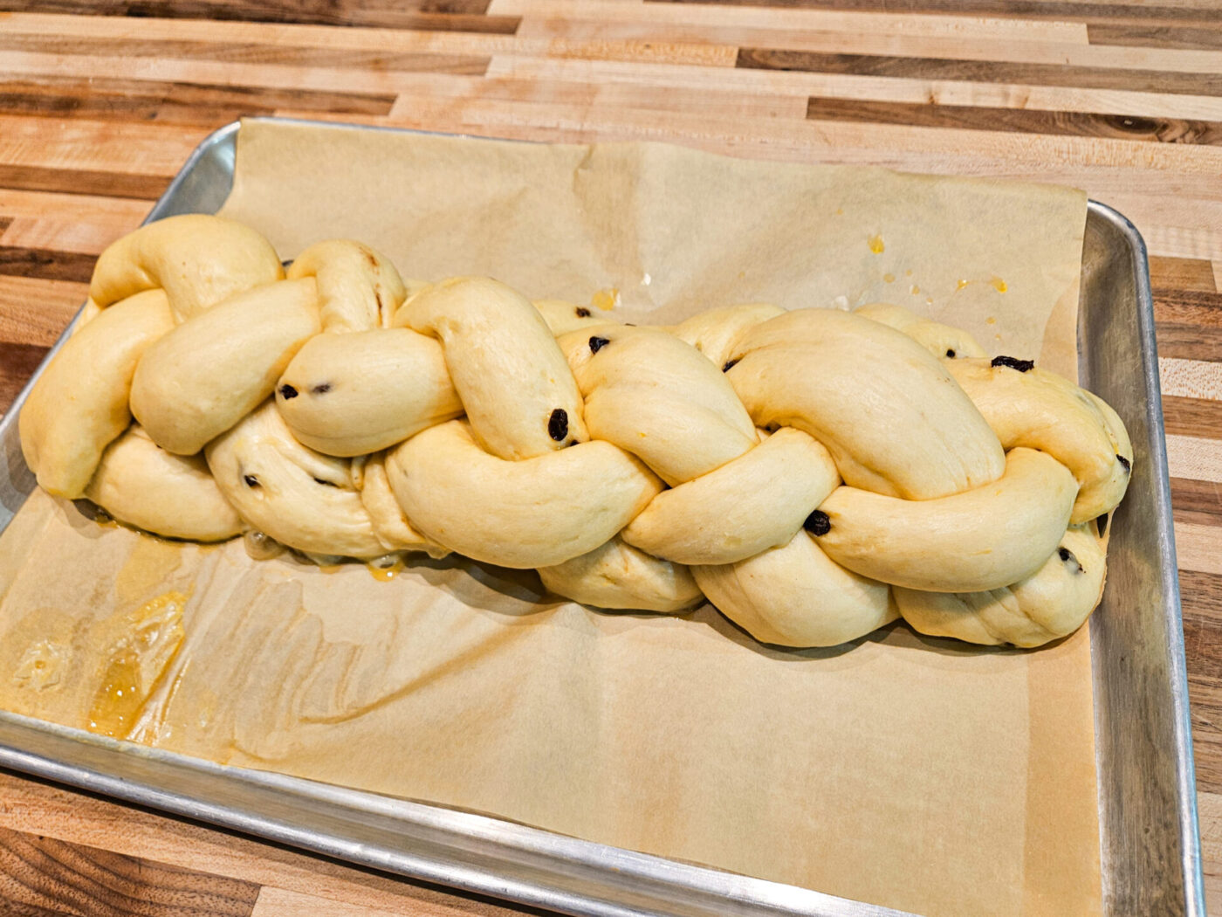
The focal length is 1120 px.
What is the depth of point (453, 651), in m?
0.448
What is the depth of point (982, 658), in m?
0.431
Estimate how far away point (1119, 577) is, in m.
0.434
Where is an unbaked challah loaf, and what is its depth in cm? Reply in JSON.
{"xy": [584, 437], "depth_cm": 41.3}
